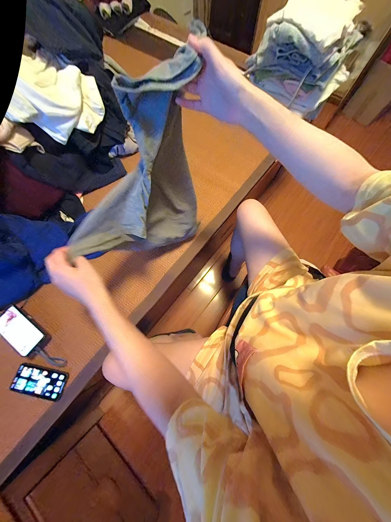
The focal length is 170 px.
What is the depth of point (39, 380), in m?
0.508
